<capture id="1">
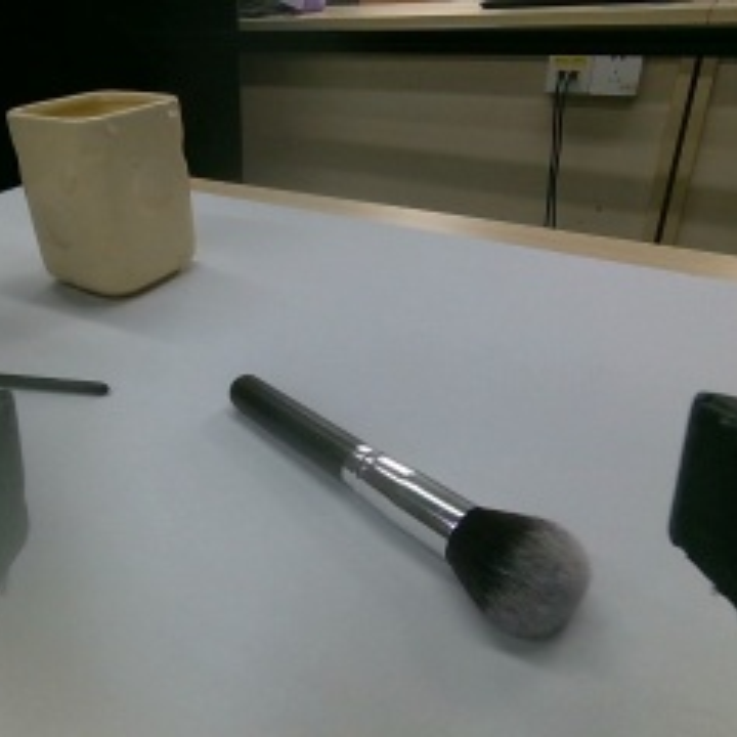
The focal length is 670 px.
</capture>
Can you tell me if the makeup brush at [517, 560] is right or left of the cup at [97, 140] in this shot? Right
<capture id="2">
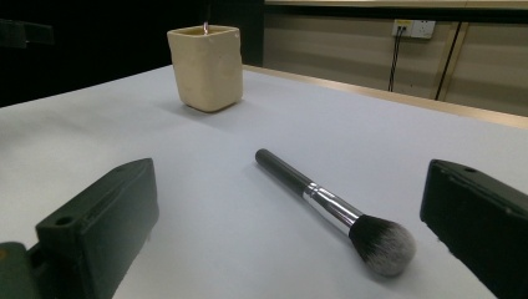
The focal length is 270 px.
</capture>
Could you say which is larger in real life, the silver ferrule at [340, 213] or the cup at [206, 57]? The cup
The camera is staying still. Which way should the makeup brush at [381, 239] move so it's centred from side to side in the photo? Left
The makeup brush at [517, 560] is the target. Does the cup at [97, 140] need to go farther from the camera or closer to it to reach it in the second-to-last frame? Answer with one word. Closer
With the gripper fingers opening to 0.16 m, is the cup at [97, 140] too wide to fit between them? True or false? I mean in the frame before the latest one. False
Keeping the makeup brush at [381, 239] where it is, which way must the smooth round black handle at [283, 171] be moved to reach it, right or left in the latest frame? Right
